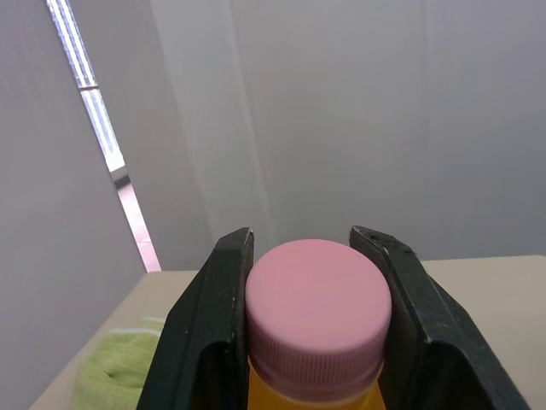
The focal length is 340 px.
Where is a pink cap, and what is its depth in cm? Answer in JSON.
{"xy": [318, 295], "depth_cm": 6.9}
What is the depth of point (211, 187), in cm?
83.2
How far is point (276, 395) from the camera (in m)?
0.066
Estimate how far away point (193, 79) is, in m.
0.778
